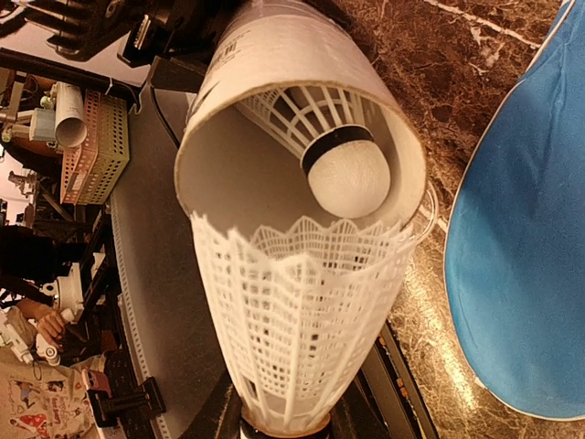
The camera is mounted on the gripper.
- Find the depth of pixel (518, 147). A rough figure will do.
- approximately 17 centimetres
- Find the depth of pixel (79, 208). A rough figure will do.
- approximately 310 centimetres
- Find the depth of pixel (100, 146). A rough figure will do.
- approximately 56 centimetres
